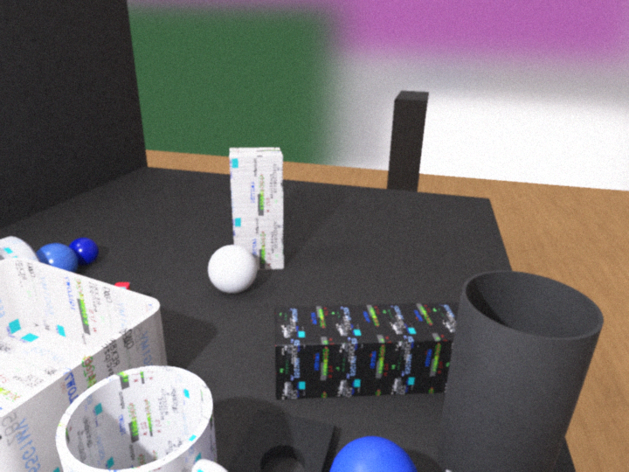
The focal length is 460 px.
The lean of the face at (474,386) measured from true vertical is 1 degree.
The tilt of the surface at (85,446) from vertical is 0 degrees.
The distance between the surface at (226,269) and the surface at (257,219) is 10.2 centimeters.
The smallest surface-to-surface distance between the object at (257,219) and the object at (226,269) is 2.3 centimeters.
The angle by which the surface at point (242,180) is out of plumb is 0 degrees.
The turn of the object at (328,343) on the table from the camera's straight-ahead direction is 85 degrees.
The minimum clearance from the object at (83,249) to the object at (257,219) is 21.0 centimeters.
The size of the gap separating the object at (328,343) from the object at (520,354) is 4.2 centimeters.
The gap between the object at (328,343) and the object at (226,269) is 13.0 centimeters.
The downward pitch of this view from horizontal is 23 degrees.
